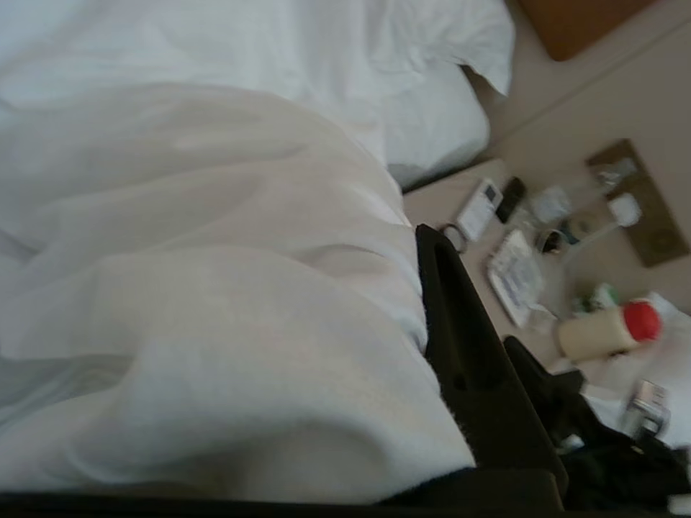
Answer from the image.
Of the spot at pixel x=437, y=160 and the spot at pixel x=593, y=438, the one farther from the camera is the spot at pixel x=437, y=160.
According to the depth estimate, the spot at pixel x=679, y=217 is 83 cm from the camera.
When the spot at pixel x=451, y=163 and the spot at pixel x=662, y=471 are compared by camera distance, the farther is the spot at pixel x=451, y=163.
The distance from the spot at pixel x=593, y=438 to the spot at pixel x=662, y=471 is 6 cm.
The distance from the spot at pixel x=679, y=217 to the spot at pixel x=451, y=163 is 44 cm.
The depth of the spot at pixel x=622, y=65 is 83 cm.
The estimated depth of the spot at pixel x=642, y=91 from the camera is 82 cm.
